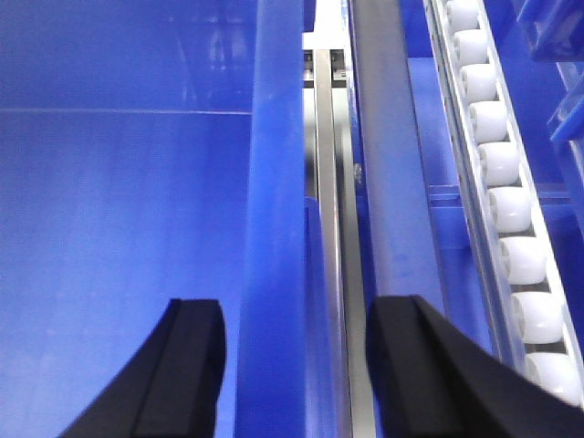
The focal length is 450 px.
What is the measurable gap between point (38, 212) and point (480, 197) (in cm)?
28.3

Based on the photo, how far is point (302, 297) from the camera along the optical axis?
147 mm

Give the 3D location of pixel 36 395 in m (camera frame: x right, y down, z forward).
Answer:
(-0.139, 0.105, 0.248)

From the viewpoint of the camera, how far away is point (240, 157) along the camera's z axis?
0.310m

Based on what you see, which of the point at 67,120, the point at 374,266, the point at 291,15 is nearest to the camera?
the point at 291,15

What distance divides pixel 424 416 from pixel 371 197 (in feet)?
0.627

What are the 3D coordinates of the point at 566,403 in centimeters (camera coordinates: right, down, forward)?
(4.3, 3.1, 7.1)

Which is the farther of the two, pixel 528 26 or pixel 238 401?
pixel 528 26

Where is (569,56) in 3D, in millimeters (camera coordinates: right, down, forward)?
(184, -98, 301)

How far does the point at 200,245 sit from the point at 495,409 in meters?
0.235

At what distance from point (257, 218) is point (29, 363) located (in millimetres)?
187

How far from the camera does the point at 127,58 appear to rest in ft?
0.885

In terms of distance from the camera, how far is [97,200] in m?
0.292

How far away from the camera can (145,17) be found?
243mm

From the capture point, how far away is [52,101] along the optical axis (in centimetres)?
30.8

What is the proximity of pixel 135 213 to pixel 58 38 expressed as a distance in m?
0.111

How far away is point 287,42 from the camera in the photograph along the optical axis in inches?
7.80

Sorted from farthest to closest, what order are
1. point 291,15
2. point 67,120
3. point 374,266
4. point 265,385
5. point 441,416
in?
point 67,120 → point 374,266 → point 291,15 → point 265,385 → point 441,416

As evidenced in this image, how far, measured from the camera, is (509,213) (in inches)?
11.40

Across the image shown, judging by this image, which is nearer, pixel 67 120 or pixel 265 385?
pixel 265 385

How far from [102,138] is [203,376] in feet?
0.855

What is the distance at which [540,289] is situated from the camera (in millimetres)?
272

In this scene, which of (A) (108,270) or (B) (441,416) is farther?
(A) (108,270)
